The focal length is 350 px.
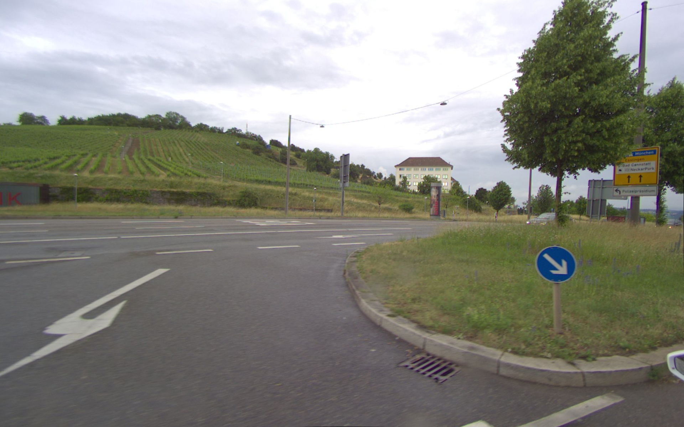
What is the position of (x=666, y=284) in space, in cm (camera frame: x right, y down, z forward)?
(613, 126, 668)

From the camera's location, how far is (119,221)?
55.3ft

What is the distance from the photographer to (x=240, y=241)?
12043 millimetres

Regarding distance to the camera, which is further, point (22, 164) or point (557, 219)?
point (22, 164)

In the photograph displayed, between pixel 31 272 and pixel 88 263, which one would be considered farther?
pixel 88 263

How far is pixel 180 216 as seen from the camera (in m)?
21.0

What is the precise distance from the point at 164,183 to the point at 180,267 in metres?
53.1

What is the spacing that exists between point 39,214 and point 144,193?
3541 cm

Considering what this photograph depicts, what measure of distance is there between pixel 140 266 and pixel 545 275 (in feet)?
24.7

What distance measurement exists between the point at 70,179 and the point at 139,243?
50.9 metres

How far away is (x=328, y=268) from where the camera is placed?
8208 mm

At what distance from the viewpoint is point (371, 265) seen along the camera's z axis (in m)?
7.79

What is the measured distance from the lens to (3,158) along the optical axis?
60420mm

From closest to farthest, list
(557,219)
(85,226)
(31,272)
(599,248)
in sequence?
(31,272) < (599,248) < (85,226) < (557,219)

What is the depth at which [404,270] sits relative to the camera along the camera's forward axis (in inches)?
295

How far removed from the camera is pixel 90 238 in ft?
36.2

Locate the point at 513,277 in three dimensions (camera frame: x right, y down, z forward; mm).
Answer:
(3352, 1161, 6963)

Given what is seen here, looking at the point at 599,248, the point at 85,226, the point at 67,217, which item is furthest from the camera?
the point at 67,217

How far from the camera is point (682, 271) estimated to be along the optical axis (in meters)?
7.99

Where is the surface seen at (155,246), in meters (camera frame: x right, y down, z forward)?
(-5.48, 0.86, 10.18)

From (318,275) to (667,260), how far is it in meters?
8.47

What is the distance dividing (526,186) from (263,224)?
1980 inches

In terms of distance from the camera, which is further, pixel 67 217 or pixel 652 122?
pixel 652 122
